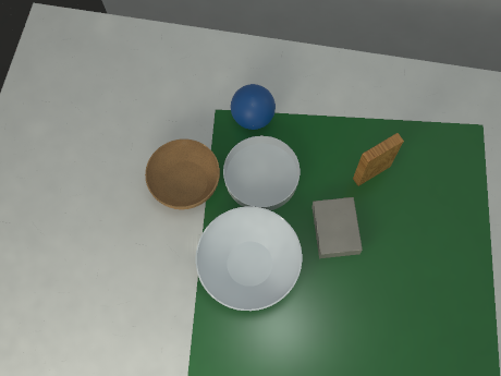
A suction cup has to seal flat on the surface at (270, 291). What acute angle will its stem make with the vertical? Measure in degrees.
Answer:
41 deg
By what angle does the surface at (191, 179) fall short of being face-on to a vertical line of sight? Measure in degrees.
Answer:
0 deg
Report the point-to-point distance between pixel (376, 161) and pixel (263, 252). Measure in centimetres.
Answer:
20.2 cm
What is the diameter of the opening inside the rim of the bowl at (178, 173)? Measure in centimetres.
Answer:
10.1 cm
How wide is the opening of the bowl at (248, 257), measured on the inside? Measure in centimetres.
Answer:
13.9 cm
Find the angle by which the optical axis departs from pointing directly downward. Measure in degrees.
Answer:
20 deg
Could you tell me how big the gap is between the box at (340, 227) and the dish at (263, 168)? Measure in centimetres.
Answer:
3.2 cm
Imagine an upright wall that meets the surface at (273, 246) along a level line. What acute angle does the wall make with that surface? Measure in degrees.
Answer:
56 deg
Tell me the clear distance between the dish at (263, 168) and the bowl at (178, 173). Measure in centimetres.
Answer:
0.7 cm
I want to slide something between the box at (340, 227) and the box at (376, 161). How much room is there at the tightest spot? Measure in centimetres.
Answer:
2.8 cm
